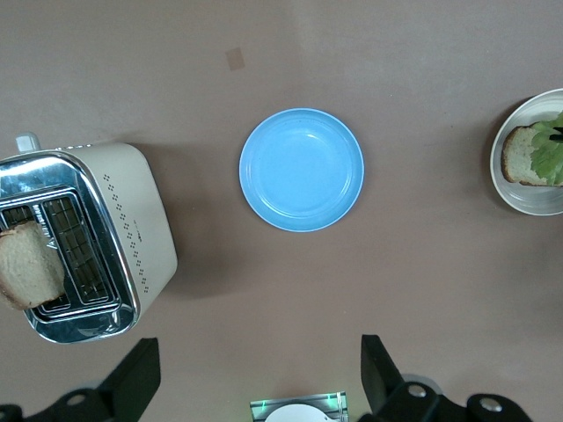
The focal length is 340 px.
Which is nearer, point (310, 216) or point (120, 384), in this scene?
point (120, 384)

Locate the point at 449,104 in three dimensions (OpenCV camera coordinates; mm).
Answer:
(261, -174, 534)

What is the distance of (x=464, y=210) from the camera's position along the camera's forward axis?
0.579 metres

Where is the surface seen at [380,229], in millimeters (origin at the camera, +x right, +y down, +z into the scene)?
(166, 25, 589)

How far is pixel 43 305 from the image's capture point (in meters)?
0.435

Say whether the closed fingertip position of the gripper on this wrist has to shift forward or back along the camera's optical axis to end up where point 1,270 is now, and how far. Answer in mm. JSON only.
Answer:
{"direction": "forward", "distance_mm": 212}

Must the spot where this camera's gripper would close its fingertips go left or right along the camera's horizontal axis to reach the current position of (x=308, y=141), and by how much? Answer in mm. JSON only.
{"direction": "right", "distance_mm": 48}

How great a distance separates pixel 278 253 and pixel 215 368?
27.5 cm

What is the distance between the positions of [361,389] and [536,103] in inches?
23.42

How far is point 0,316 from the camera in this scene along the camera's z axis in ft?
2.117

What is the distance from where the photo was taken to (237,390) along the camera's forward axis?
2.246ft

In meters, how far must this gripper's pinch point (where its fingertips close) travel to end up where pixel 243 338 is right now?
0.522

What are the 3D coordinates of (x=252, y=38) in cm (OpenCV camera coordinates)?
(-4.9, -26.7, 51.3)

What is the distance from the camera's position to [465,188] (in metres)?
0.569

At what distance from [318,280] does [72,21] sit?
22.50 inches

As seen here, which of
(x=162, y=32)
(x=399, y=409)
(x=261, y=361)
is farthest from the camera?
(x=261, y=361)

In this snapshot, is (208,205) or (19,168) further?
(208,205)

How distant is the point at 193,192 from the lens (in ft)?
1.890

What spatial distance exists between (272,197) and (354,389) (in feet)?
1.405

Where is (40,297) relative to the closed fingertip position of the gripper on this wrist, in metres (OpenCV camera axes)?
(-0.289, 0.040, 0.249)

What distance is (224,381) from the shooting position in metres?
0.679

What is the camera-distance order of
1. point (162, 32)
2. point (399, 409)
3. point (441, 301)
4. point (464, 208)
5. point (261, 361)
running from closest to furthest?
point (399, 409) < point (162, 32) < point (464, 208) < point (441, 301) < point (261, 361)

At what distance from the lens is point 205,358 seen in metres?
0.665

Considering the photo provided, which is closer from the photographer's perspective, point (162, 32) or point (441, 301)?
point (162, 32)

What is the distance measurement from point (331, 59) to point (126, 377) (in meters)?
0.514

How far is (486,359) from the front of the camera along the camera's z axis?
65.5 centimetres

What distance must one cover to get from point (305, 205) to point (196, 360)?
14.96 inches
